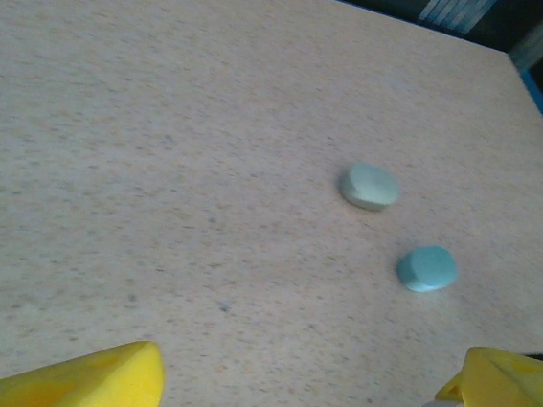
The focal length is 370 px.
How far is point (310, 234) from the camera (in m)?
0.341
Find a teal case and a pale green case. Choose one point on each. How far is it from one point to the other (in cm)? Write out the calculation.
Teal case: pixel (428, 268), depth ~ 35.1 cm
Pale green case: pixel (371, 186), depth ~ 36.5 cm
Offset in the image plane ~ 9.5 cm
Depth offset = 36.5 - 35.1 = 1.4 cm
Straight-line distance = sqrt(offset in the image plane**2 + depth offset**2) = sqrt(9.5**2 + 1.4**2) = 9.6 cm
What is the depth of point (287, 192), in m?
0.350
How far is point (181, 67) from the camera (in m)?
0.359
